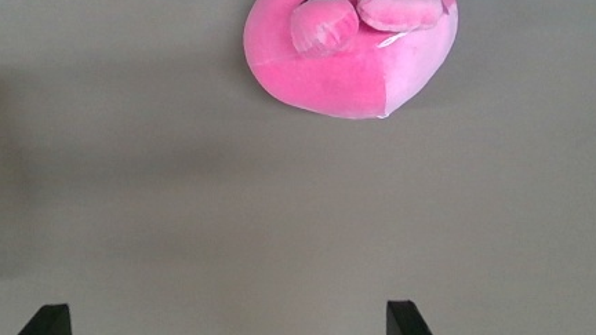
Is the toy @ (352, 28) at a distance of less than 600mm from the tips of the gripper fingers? yes
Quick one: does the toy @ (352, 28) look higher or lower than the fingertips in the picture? higher
